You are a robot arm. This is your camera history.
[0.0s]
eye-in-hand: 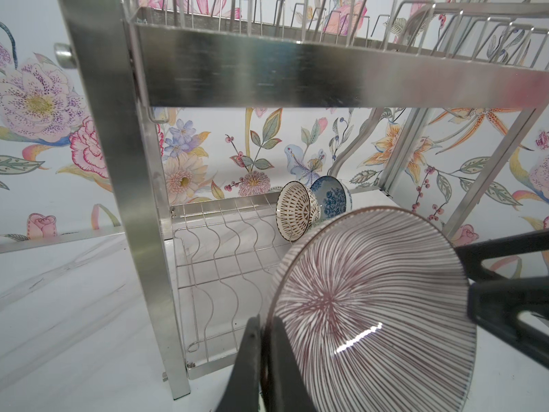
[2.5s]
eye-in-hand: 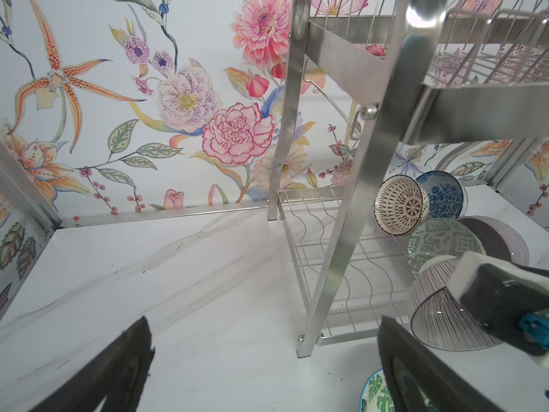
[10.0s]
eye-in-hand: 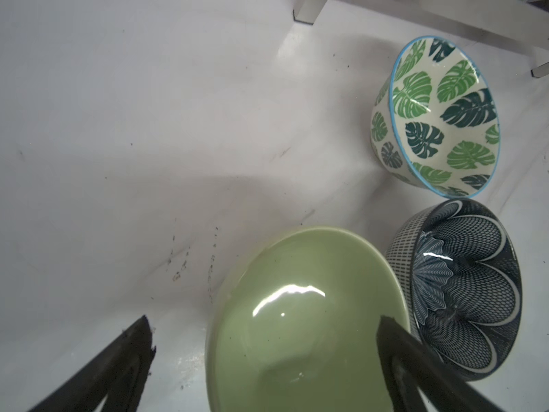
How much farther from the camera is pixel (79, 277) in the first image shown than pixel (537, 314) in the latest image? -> 89 mm
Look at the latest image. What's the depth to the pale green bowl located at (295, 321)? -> 167 mm
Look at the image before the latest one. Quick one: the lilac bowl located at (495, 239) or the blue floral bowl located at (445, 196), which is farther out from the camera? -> the blue floral bowl
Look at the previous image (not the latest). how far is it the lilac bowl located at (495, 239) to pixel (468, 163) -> 438 mm
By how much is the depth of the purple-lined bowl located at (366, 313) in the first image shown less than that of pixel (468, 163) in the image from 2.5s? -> 553 mm
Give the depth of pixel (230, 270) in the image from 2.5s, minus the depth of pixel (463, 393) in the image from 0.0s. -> 325 mm
